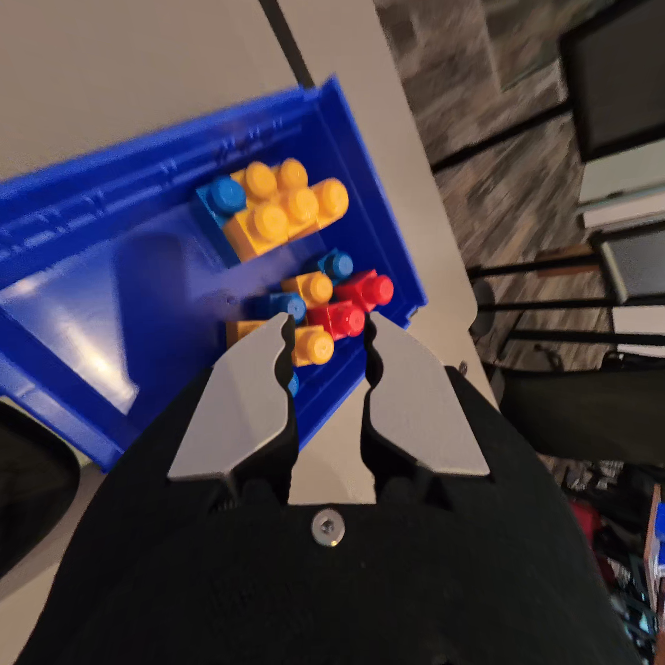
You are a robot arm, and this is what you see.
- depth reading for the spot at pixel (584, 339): 1.86 m
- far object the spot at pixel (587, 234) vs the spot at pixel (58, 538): the spot at pixel (587, 234)
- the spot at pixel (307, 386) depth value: 0.27 m
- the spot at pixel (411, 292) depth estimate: 0.30 m
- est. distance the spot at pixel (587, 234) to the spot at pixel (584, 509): 3.20 m
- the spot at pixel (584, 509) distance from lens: 3.14 m
